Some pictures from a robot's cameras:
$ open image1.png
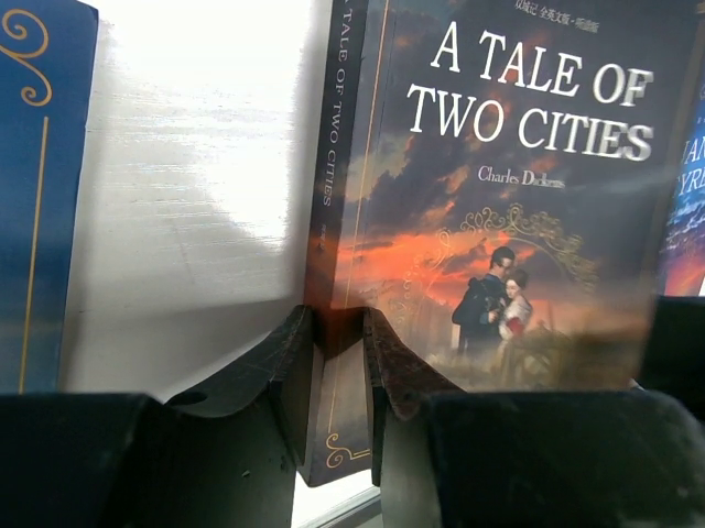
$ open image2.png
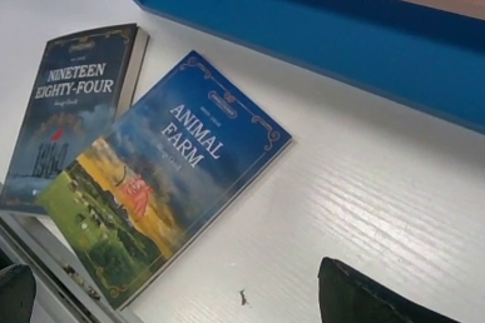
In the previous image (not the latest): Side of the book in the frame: left.
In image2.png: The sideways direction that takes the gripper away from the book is right.
